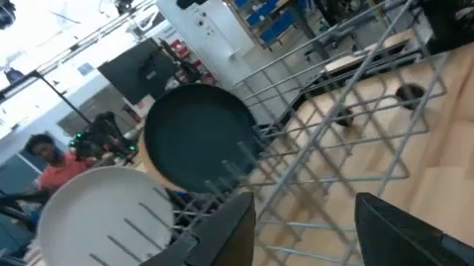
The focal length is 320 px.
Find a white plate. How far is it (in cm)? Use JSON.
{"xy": [97, 201], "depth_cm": 52.9}
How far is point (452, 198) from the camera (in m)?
0.304
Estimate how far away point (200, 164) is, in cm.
53.4
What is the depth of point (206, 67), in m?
5.138
